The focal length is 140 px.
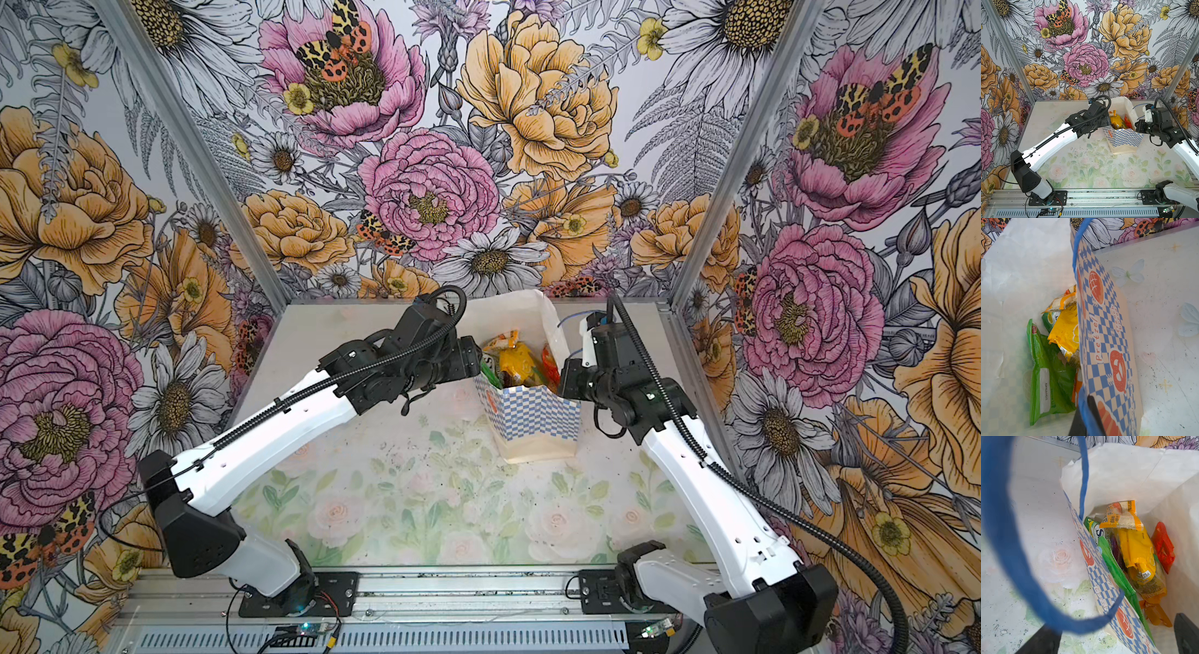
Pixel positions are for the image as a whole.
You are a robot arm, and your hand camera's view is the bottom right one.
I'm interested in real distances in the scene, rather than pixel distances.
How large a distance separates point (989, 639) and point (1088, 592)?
0.195 meters

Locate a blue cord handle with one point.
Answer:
(998, 531)

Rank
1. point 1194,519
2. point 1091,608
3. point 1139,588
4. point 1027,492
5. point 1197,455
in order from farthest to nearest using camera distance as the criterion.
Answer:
point 1027,492 → point 1091,608 → point 1139,588 → point 1194,519 → point 1197,455

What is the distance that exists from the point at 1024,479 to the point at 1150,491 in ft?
1.063

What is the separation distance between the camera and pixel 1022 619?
12.81 inches

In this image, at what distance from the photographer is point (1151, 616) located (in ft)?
0.988

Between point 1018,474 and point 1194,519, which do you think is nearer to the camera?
point 1194,519

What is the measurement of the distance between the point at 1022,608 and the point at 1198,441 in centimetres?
70.2

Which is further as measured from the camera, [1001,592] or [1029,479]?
[1029,479]

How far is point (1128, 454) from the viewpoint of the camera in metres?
0.154

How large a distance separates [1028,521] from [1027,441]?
22.8 centimetres

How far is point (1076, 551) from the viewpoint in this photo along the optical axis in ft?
1.253

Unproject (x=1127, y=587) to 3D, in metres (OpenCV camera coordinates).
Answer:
(0.057, 0.059, 0.203)

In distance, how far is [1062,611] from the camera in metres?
0.342

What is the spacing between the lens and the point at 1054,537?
38.0 centimetres

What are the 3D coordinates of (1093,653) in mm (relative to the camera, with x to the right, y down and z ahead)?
(12, 234, 332)

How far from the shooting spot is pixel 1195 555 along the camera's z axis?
0.687 feet

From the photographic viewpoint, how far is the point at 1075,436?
462 mm
